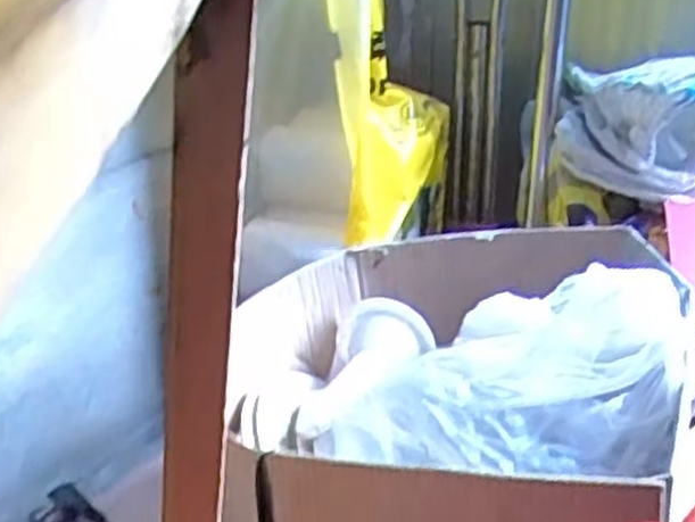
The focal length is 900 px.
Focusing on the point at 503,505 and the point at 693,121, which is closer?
the point at 503,505

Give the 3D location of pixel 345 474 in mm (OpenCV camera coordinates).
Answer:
(-1, 134, 560)

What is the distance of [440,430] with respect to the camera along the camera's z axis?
25.77 inches

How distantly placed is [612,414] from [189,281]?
1.239 feet

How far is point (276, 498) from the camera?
57.3cm

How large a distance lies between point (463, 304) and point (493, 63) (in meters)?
0.38

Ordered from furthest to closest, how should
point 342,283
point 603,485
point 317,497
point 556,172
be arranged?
1. point 556,172
2. point 342,283
3. point 317,497
4. point 603,485

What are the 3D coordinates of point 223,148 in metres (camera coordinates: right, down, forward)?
(-0.048, -0.043, 0.350)

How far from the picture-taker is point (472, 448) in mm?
653

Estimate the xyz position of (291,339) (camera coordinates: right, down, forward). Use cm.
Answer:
(-5.2, 7.4, 84.2)

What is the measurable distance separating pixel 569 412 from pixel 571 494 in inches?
5.52

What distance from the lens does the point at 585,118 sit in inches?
36.72

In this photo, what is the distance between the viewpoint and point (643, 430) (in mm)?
624

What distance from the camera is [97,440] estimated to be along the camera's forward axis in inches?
36.62

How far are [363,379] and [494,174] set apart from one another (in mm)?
532

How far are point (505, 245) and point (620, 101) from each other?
0.19 metres

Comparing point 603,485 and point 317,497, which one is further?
point 317,497

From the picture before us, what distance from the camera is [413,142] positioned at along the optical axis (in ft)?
3.07

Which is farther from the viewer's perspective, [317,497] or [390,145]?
[390,145]

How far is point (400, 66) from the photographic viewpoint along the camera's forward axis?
4.324 feet

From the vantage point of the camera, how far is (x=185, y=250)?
1.244 ft

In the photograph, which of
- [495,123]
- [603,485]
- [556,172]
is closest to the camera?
[603,485]

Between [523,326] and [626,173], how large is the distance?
281 mm
